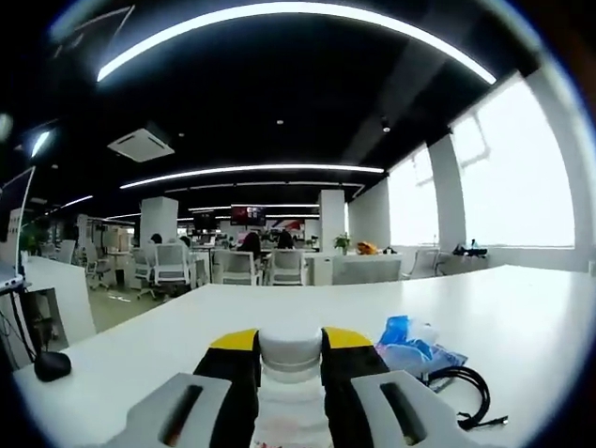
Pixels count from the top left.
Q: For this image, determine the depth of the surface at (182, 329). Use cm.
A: 38.8
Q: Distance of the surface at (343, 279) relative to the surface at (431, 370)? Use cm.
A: 98.8
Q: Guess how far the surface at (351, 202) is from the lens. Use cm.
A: 612.6
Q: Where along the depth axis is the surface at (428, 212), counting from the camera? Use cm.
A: 314.5
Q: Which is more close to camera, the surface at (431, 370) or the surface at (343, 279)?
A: surface at (431, 370)
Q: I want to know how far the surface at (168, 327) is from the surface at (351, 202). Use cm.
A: 617.0
